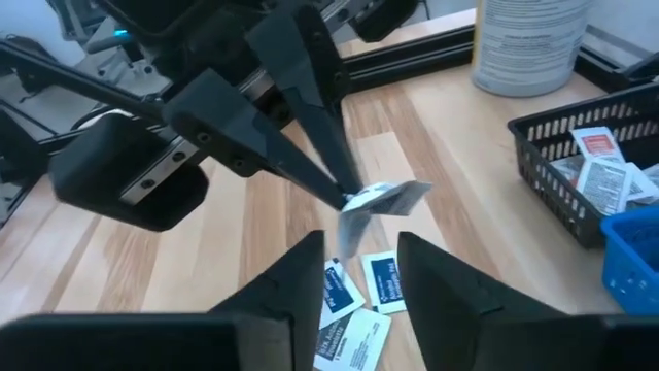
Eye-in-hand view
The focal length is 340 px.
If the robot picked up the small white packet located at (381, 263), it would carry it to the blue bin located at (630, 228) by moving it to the right in the frame.
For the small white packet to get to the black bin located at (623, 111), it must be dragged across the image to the right.
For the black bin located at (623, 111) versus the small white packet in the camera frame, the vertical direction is up.
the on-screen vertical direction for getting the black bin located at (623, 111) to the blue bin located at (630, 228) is down
